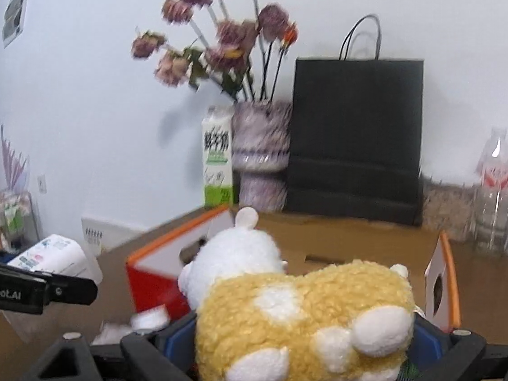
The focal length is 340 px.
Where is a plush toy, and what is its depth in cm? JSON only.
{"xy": [276, 337], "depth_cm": 10.8}
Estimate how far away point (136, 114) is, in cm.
90.5
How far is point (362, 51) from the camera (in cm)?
63.0
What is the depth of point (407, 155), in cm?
56.2
